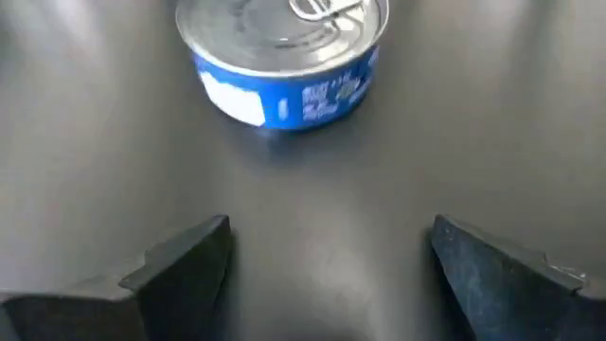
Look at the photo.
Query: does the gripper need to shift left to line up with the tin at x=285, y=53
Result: yes
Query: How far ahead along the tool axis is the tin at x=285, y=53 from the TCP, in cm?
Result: 2.4 cm
